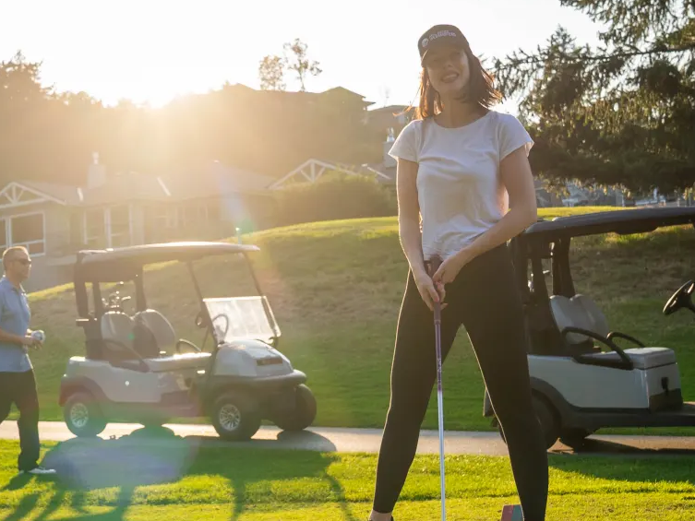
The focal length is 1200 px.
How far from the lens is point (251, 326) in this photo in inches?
528

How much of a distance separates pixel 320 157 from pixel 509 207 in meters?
74.1

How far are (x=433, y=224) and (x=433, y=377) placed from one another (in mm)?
606

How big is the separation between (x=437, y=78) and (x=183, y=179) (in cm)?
5006

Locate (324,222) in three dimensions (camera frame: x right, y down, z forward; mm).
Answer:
(-677, -1066, 33983)

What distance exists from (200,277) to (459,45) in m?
23.8

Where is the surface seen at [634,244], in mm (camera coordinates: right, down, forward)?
(5945, -315, 25692)

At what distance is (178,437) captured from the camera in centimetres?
1313

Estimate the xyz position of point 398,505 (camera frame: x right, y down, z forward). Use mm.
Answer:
(285, 1404, 6861)

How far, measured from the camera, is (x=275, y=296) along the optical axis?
85.2 ft

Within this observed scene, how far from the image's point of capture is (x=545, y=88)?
20777 mm

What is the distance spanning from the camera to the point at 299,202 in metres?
41.2

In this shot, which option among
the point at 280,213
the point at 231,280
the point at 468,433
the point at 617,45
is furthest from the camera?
the point at 280,213

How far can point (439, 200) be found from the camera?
4.69 m

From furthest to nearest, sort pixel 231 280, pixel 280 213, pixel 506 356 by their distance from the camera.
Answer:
pixel 280 213
pixel 231 280
pixel 506 356

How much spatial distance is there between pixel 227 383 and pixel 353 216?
27.7 m

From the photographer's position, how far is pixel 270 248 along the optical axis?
30.0 m

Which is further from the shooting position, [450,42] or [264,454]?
[264,454]

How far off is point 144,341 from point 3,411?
3768 millimetres

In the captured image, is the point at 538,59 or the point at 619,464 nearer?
the point at 619,464

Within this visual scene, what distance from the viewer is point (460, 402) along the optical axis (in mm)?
16383

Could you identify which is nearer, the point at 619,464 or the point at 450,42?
the point at 450,42

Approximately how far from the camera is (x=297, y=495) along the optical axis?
25.8ft
